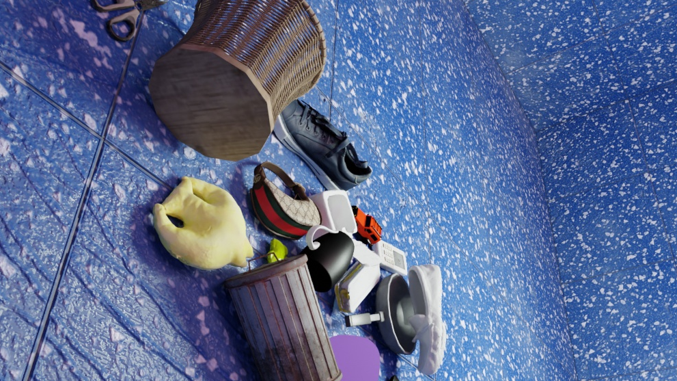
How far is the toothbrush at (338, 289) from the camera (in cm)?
124.1
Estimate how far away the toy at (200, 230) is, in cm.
90.7
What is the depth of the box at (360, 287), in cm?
126.6
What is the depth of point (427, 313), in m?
1.320
